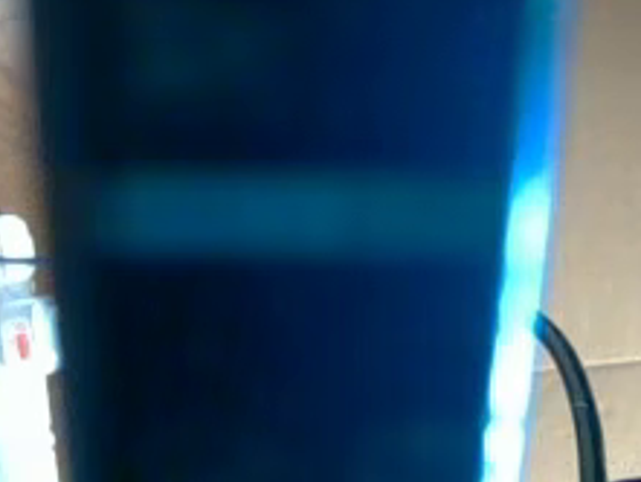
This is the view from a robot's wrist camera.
The z-distance from the camera to point (619, 271) is 944 millimeters.
Along the camera's viewing axis, point (584, 338) is 949 millimeters out.
Of point (50, 466) and point (581, 213), the camera is farther from point (581, 213).
The distance between the camera and point (639, 201) comes out to 941 millimeters.
